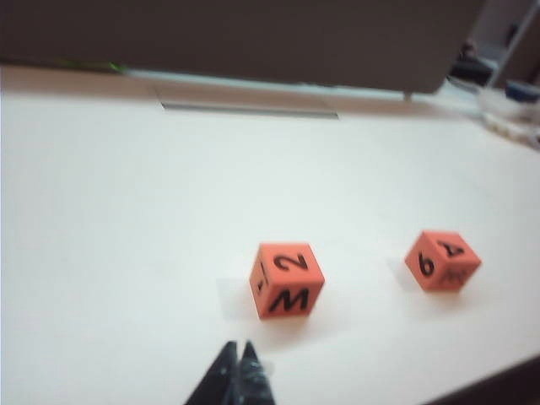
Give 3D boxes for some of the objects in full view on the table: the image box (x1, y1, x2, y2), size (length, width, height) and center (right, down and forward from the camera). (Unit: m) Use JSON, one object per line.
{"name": "red cube", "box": [250, 243, 325, 319], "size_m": [0.054, 0.048, 0.052], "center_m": [0.011, 0.076, 0.360]}

